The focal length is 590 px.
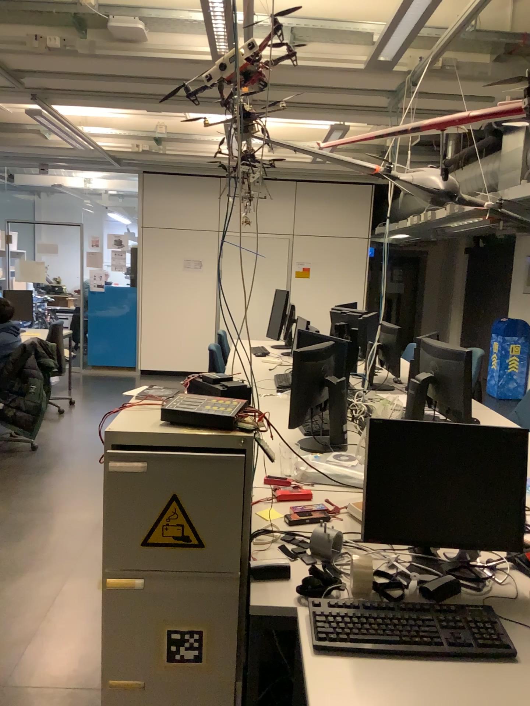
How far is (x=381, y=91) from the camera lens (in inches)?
156

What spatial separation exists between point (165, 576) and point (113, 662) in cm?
31

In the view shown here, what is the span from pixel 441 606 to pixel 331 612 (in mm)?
279

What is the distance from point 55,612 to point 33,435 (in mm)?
2443

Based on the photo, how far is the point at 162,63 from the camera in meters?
3.81

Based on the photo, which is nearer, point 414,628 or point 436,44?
point 414,628

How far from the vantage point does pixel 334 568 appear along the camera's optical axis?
5.24 ft

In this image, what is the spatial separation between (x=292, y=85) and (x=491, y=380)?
2.43m

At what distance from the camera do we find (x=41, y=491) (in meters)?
3.93

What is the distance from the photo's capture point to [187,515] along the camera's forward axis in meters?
1.59

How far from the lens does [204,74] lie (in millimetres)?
3830

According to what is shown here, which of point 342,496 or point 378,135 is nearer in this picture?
point 378,135

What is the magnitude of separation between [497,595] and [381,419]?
1.86 feet

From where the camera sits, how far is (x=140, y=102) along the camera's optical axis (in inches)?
169

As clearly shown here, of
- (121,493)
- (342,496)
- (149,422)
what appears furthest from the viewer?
(342,496)

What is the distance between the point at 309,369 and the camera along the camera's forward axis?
272 cm

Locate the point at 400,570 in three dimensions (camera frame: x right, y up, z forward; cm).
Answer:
(38, -62, 162)

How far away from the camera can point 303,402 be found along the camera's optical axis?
2738mm

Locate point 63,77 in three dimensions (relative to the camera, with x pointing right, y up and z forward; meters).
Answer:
(-1.39, 1.86, 4.06)

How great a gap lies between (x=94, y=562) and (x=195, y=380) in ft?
5.14

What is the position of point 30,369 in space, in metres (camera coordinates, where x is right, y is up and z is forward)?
(-1.87, -0.19, 4.69)

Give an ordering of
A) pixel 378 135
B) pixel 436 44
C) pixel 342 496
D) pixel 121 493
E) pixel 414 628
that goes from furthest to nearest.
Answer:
pixel 436 44 → pixel 342 496 → pixel 378 135 → pixel 121 493 → pixel 414 628

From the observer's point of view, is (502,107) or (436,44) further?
(436,44)
